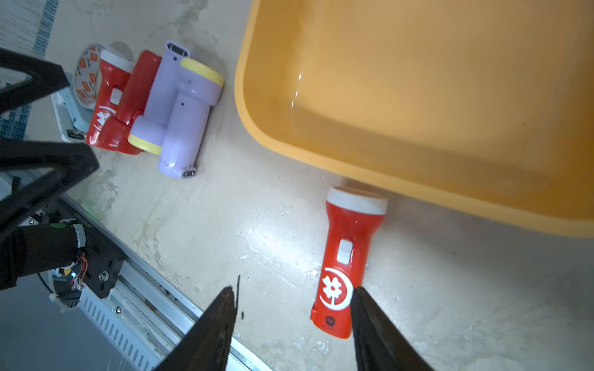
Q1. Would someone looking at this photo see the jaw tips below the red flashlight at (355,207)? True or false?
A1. true

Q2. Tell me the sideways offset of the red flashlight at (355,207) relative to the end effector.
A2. 4.7 cm right

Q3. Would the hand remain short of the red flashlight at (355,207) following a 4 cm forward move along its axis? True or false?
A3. true

